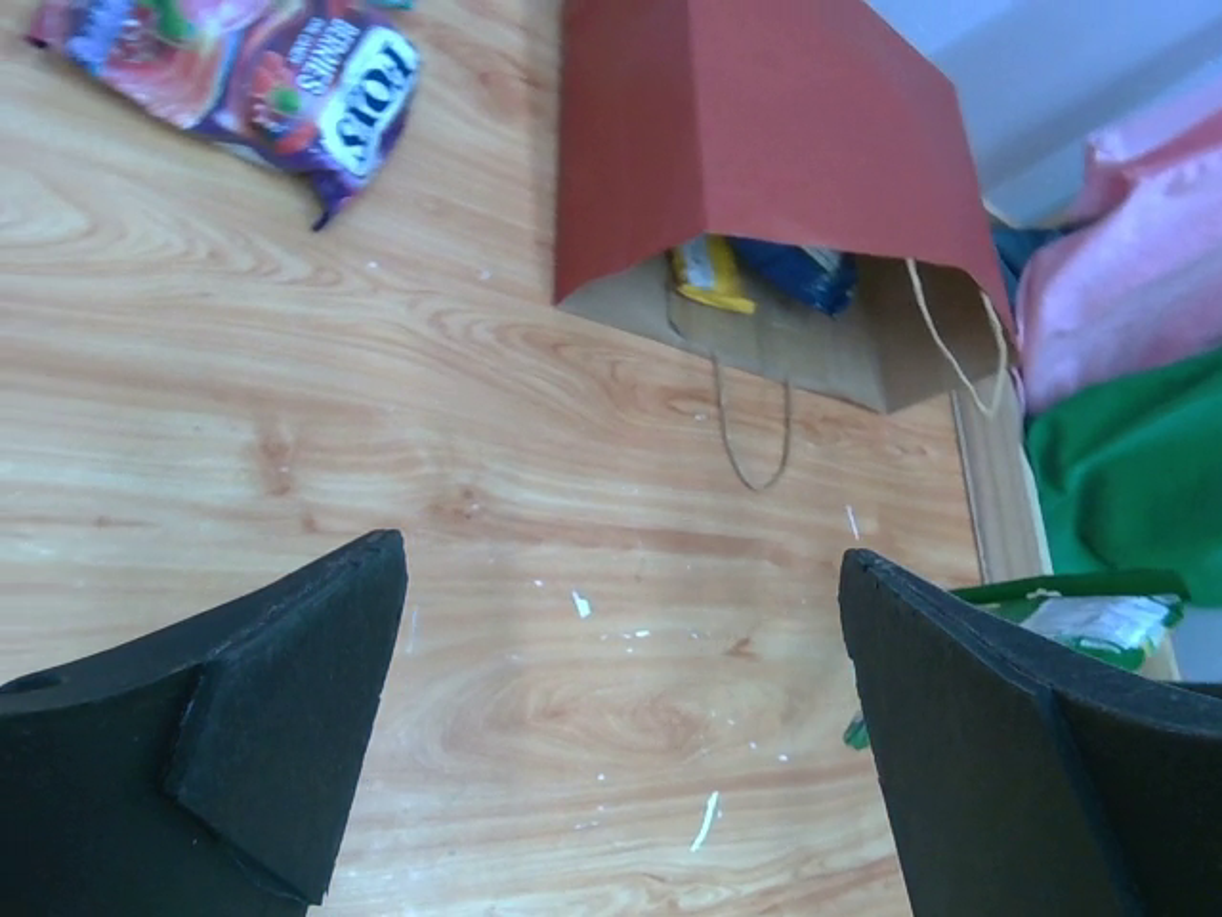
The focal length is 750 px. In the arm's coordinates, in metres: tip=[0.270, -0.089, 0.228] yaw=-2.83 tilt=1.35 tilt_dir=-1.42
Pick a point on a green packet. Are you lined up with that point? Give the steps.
Green packet: at (1110, 616)
Going straight down, the gripper lands at: (324, 677)
Error right in the image ≈ 0.329 m
Error up in the image ≈ 0.044 m
Image right, in the arm's axes = (cos(yaw), sin(yaw)) = (cos(-2.83), sin(-2.83)) = (-0.952, -0.307)
Image up, in the arm's axes = (-sin(yaw), cos(yaw)) = (0.307, -0.952)
Move = error right × image right + error up × image up = 0.329 × (-0.952, -0.307) + 0.044 × (0.307, -0.952) = (-0.300, -0.143) m
New position = tip + move = (0.270, -0.089) + (-0.300, -0.143) = (-0.030, -0.232) m
Distance to move = √((-0.300)² + (-0.143)²) = 0.332 m
Lined up (within 0.02 m)? 0.332 ≥ 0.02, so no
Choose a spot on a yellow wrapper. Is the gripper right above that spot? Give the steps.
Yellow wrapper: at (707, 268)
Going straight down, the gripper lands at: (324, 677)
Error right in the image ≈ 0.196 m
Error up in the image ≈ 0.288 m
Image right, in the arm's axes = (cos(yaw), sin(yaw)) = (cos(-2.83), sin(-2.83)) = (-0.952, -0.307)
Image up, in the arm's axes = (-sin(yaw), cos(yaw)) = (0.307, -0.952)
Move = error right × image right + error up × image up = 0.196 × (-0.952, -0.307) + 0.288 × (0.307, -0.952) = (-0.098, -0.334) m
New position = tip + move = (0.270, -0.089) + (-0.098, -0.334) = (0.172, -0.423) m
Distance to move = √((-0.098)² + (-0.334)²) = 0.348 m
Lined up (within 0.02 m)? 0.348 ≥ 0.02, so no
